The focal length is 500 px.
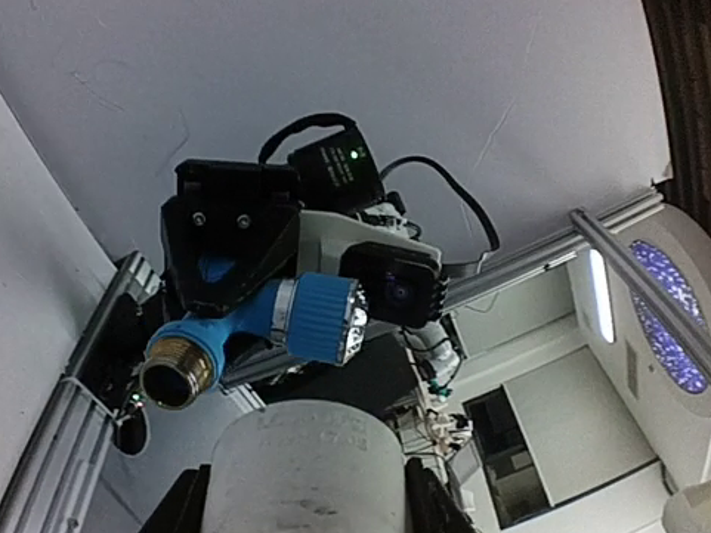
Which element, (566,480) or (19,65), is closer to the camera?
(19,65)

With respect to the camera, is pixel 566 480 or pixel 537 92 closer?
pixel 537 92

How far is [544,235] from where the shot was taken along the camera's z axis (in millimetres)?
849

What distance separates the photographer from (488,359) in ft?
18.189

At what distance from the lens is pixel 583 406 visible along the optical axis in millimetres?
5208

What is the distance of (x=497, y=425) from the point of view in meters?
5.496

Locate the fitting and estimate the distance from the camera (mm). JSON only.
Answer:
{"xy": [302, 486], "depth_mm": 76}

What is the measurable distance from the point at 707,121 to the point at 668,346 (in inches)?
65.07

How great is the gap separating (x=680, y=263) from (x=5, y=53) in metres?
3.088

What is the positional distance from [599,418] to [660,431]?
985mm

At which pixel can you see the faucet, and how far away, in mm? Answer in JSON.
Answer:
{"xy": [281, 316], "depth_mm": 201}

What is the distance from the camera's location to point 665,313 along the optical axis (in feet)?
1.925

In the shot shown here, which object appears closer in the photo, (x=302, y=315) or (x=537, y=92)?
(x=302, y=315)

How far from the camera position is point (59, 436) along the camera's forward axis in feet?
1.611

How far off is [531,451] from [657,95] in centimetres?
523.5

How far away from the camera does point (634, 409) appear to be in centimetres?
461.0

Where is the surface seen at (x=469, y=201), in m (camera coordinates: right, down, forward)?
(0.183, -0.102, 0.789)

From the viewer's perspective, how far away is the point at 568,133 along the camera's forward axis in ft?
2.456

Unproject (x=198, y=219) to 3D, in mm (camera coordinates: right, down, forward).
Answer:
(-73, -22, 226)
